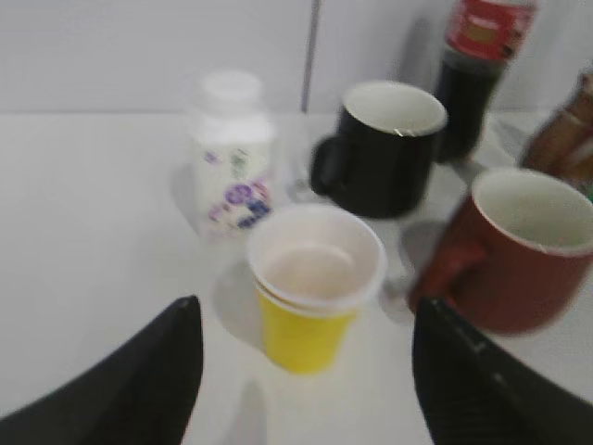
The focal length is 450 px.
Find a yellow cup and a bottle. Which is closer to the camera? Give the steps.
Yellow cup: at (306, 324), depth ≈ 22.9 cm
Bottle: at (232, 130), depth ≈ 29.0 cm
Depths: 22.9 < 29.0
Answer: yellow cup
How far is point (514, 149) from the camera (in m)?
0.48
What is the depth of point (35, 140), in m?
0.43
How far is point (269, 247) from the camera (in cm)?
24.9
